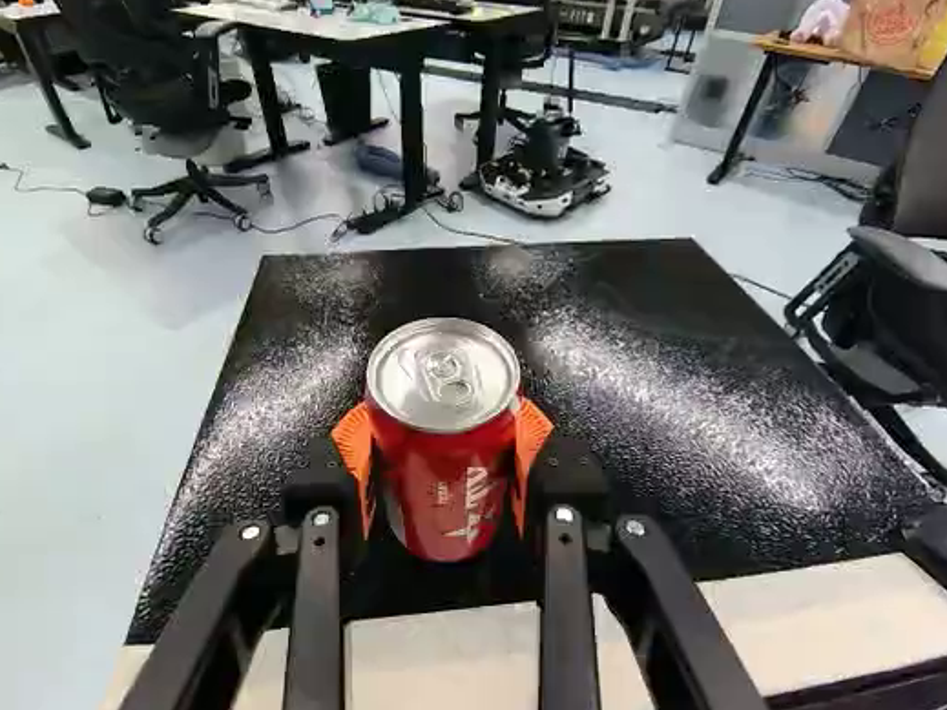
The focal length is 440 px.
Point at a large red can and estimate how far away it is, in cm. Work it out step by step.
Pixel: (440, 375)
Endpoints: (376, 439), (513, 439)
Apparent size = 513 - 376 = 137 px
True size ≈ 4.9 cm
Depth = focal length × true size / apparent size = 440 × 4.9 / 137 = 15.7 cm
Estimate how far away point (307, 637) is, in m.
0.095
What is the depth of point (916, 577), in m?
0.225
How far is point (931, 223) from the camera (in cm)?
96.1
